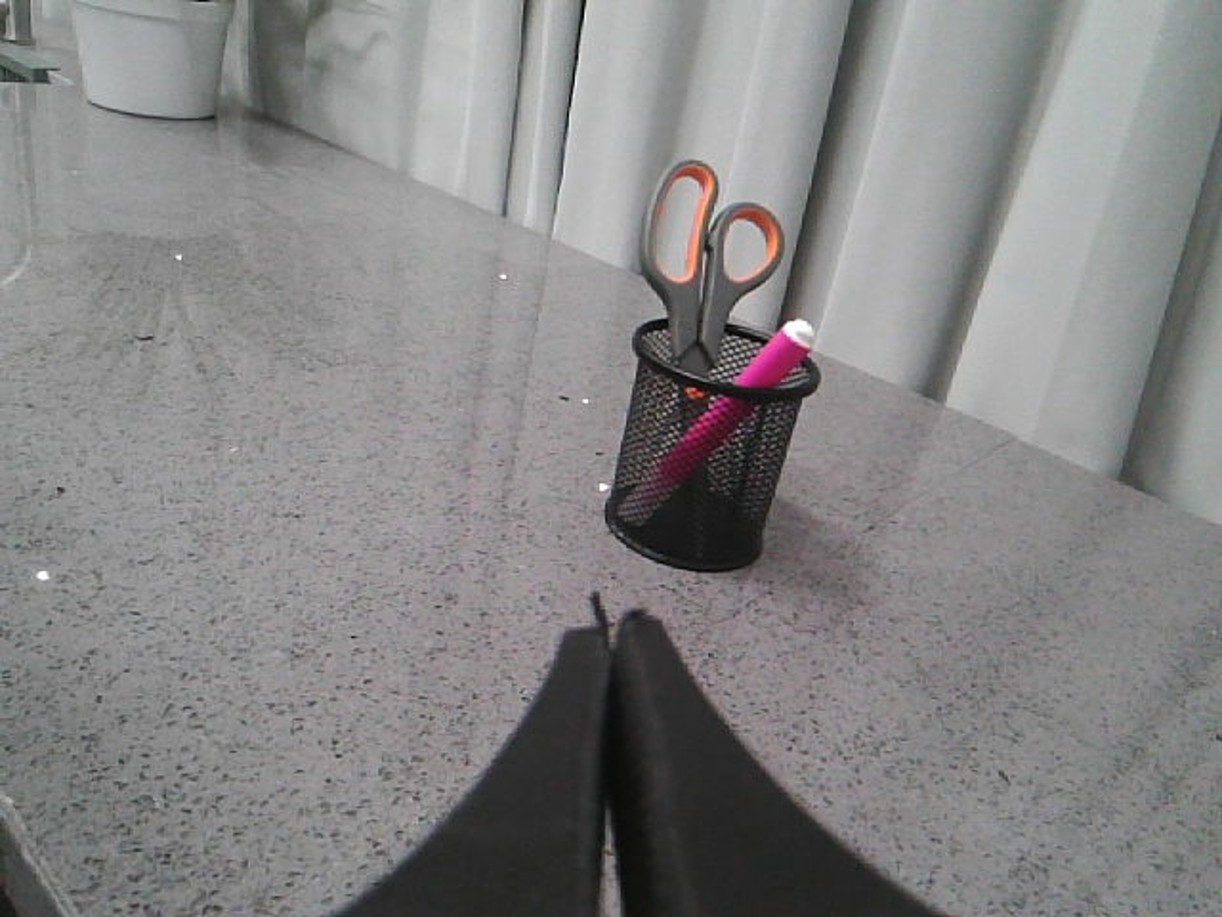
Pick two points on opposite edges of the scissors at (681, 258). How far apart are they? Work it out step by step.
True size ~ 5.8 cm
Edge pixels: (641, 233), (740, 295)
Size in the image = sqrt((740 - 641)**2 + (295 - 233)**2) = 117 px
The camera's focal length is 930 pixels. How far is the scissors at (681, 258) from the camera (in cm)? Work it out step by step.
Depth = focal length * true size / size in the image = 930 * 5.8 / 117 = 46.1 cm
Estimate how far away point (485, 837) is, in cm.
7.0
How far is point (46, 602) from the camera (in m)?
0.34
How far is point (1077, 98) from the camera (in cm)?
61.7
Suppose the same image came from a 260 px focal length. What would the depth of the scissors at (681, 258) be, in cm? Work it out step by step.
Depth = focal length * true size / size in the image = 260 * 5.8 / 117 = 12.9 cm
